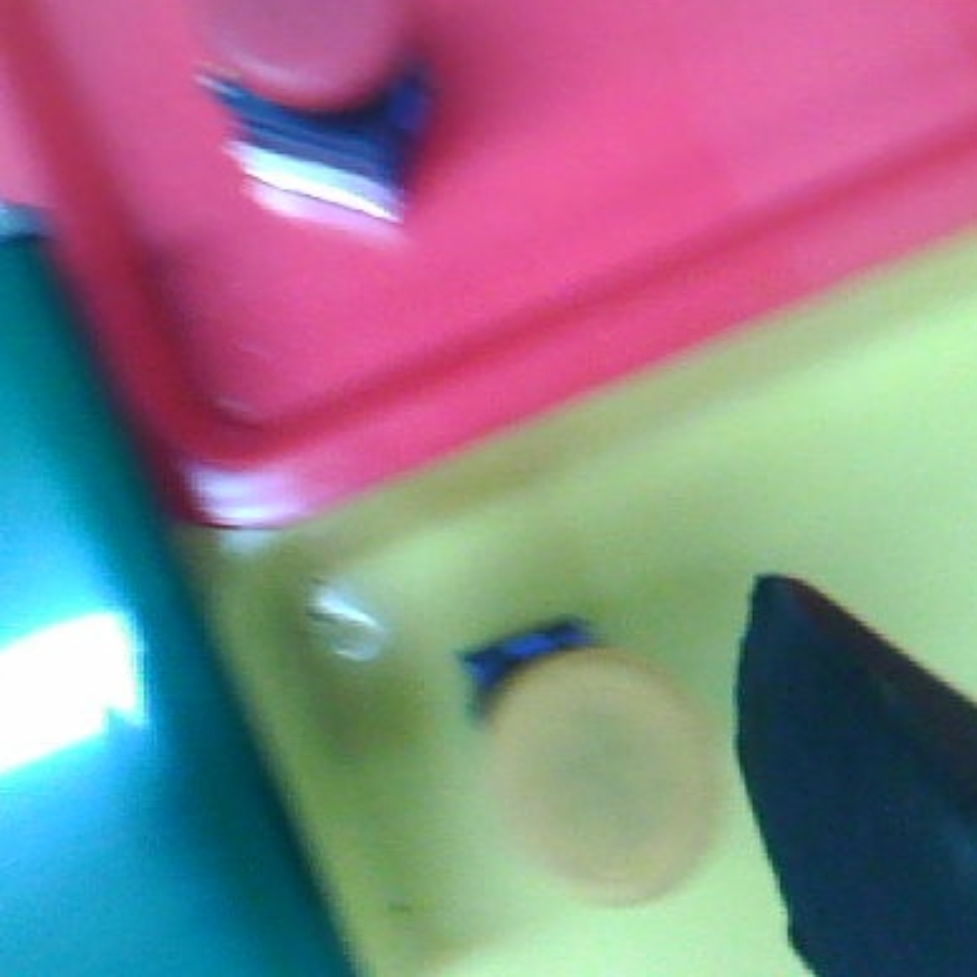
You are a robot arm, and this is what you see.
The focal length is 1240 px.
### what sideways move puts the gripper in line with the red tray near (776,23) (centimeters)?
right by 9.3 cm

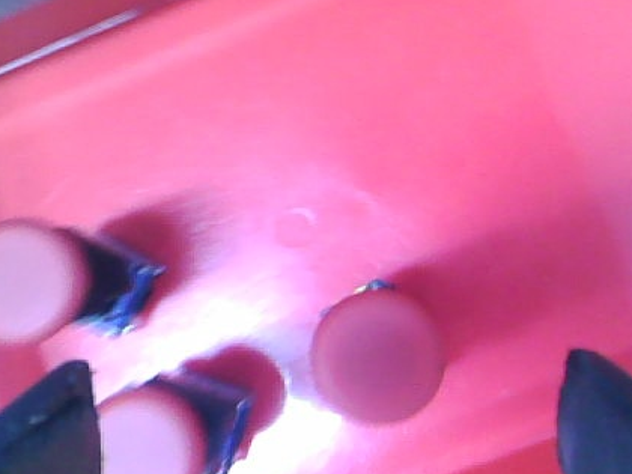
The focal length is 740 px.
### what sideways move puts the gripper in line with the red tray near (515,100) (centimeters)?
right by 7.1 cm

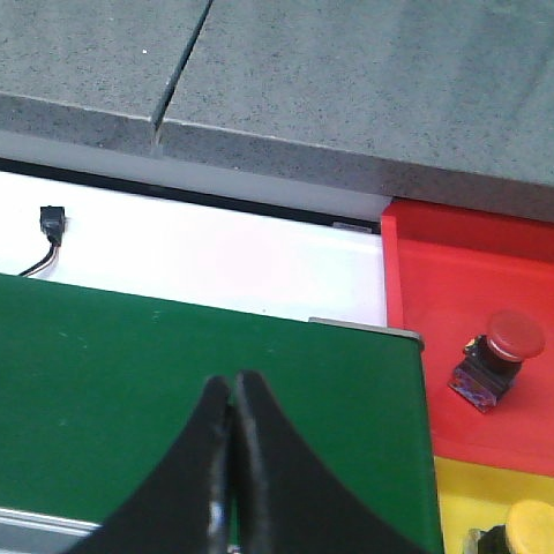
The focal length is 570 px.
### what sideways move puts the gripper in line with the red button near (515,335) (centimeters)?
right by 18.6 cm

